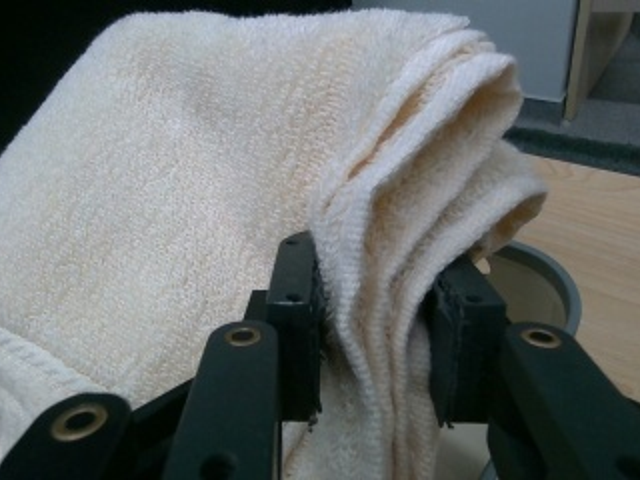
Input: I need the actual distance from the point at [557, 67] to the point at [579, 109], not the on-screen one. Use centimetres.
Output: approximately 17.7 cm
Input: I need the actual distance from the point at [11, 235] to the point at [25, 227], not the on-screen one. Use centimetres.
Output: approximately 0.5 cm
Input: I need the actual distance from the point at [29, 243] to the point at [415, 327], not the on-screen one. Use centimetres.
Output: approximately 9.6 cm
Input: How much distance separates the camera from the point at [591, 73]? Use centimetres.
Output: approximately 126.9 cm
Input: does the camera sit more than 60 cm from the point at [579, 109]
Output: yes
Input: From where this photo was taken, how far away is the point at [29, 243]? Use centimetres.
Output: approximately 10.9 cm
Input: Now determine: the point at [415, 327] or the point at [11, 235], which is farther from the camera?
Output: the point at [11, 235]
